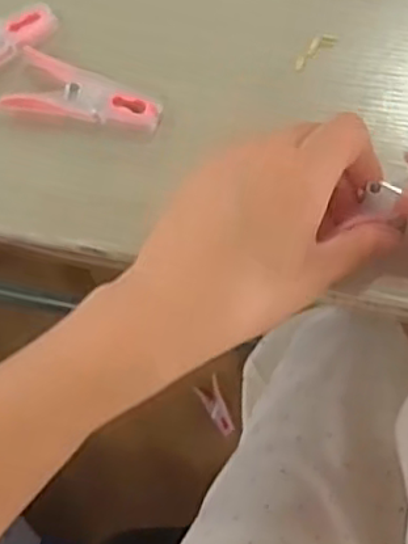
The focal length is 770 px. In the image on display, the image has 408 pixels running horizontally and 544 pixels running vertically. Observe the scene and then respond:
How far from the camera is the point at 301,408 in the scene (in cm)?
57.0

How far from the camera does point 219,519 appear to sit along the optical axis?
54.7cm

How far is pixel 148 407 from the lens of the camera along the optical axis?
3.765 feet

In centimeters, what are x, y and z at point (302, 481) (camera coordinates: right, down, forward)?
(6.7, 13.7, 53.6)

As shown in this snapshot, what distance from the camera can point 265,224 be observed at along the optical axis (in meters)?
0.28

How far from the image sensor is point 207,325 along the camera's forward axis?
0.29 metres

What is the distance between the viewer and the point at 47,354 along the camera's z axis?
302 mm

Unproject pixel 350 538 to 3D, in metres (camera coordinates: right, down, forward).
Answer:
(0.095, 0.166, 0.511)

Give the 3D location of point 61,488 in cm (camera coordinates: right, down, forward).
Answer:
(-17.3, 26.2, 103.4)

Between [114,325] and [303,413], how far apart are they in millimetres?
302

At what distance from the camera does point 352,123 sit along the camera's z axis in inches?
11.85

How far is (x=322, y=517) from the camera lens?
0.52 meters

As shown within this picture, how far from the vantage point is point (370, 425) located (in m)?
0.55
